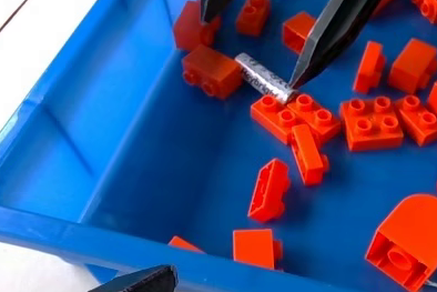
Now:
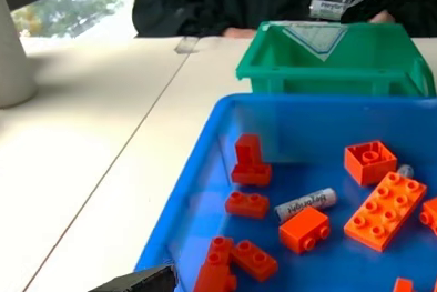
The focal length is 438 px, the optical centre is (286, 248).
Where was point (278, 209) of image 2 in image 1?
out of view
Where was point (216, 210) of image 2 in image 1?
out of view
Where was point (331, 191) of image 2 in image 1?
out of view
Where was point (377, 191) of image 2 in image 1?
out of view
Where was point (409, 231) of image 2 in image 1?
[398, 7]
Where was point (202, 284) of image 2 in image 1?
[189, 10]
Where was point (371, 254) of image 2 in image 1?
hidden
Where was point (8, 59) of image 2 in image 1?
out of view
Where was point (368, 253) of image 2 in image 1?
hidden
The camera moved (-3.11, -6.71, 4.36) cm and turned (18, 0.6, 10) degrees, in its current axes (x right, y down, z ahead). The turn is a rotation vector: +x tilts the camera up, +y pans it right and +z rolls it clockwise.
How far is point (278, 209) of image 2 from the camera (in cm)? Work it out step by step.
Same point in image 1: out of view, so can't triangulate
Depth by eye ≈ 30.5 cm
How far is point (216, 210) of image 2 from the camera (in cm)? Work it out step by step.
Same point in image 1: out of view, so can't triangulate
Depth by eye ≈ 30.3 cm
